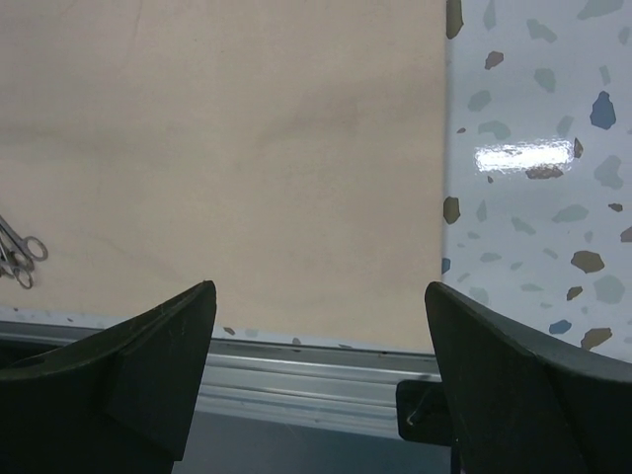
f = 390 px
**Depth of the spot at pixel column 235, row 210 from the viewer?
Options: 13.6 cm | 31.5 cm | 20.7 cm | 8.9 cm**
31.5 cm

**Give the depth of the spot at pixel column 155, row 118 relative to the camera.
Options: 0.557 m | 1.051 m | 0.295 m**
0.295 m

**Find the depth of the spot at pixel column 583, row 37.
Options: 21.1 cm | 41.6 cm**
21.1 cm

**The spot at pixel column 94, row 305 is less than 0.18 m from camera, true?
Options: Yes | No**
No

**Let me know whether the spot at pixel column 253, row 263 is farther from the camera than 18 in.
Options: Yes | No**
No

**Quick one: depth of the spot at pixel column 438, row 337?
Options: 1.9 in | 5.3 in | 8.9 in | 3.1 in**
5.3 in

